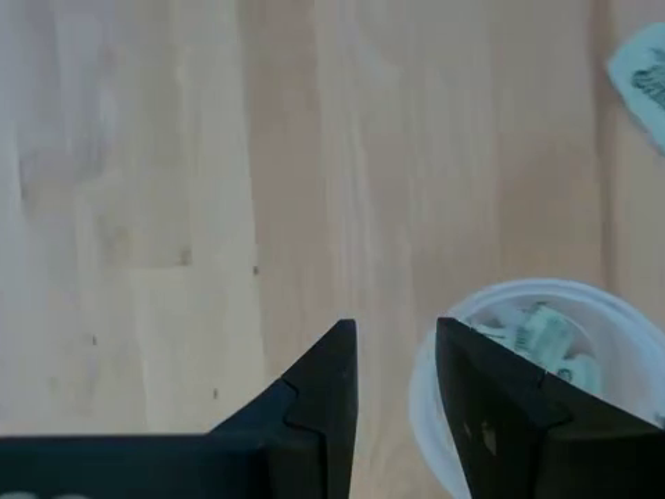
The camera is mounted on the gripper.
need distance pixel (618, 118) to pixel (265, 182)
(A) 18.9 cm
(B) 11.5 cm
(A) 18.9 cm
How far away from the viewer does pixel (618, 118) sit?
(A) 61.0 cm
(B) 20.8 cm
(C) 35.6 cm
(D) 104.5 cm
(B) 20.8 cm
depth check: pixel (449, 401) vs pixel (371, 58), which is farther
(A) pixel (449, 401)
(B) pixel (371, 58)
(B) pixel (371, 58)
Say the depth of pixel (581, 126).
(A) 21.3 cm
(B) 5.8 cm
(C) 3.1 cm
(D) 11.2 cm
(A) 21.3 cm
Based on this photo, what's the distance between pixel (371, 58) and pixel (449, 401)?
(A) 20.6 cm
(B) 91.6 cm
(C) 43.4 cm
(A) 20.6 cm
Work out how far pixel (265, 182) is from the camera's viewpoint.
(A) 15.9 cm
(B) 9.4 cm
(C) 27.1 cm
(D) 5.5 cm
(C) 27.1 cm
